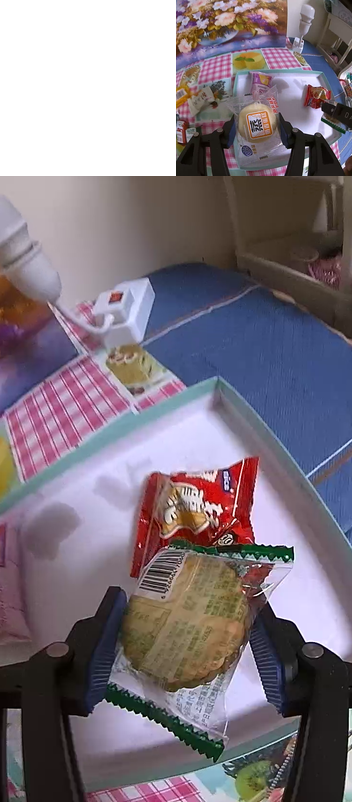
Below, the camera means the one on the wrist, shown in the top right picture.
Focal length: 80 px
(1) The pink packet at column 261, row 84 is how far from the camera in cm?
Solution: 17.9
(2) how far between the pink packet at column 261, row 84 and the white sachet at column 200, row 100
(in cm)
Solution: 16.1
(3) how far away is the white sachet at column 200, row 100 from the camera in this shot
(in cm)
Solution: 16.7
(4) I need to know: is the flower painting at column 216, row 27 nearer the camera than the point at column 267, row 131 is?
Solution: nope
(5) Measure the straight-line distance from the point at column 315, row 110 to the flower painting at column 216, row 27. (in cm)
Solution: 42.3
